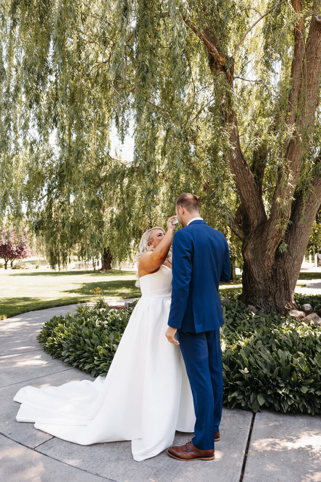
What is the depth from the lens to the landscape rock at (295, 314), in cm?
682.0
